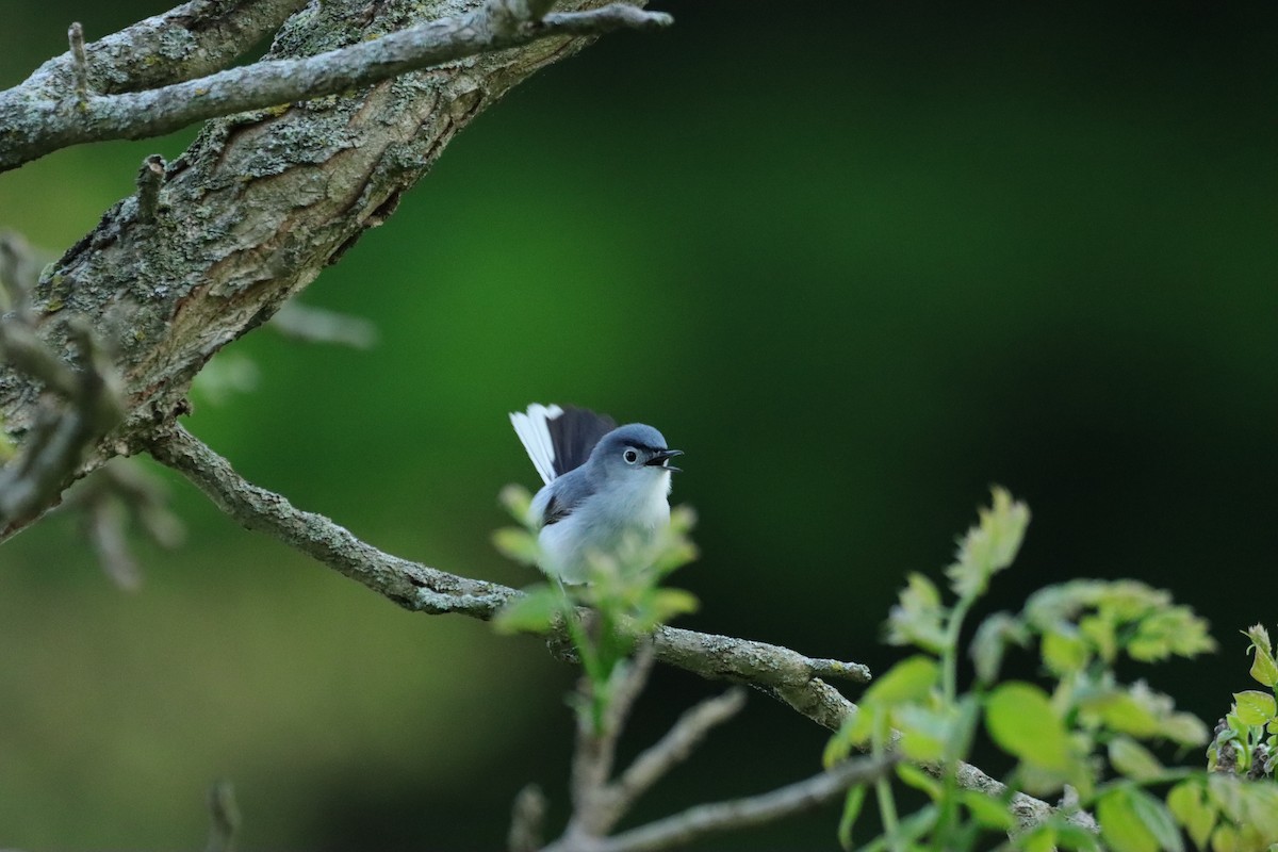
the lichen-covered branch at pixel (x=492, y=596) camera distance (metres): 0.55
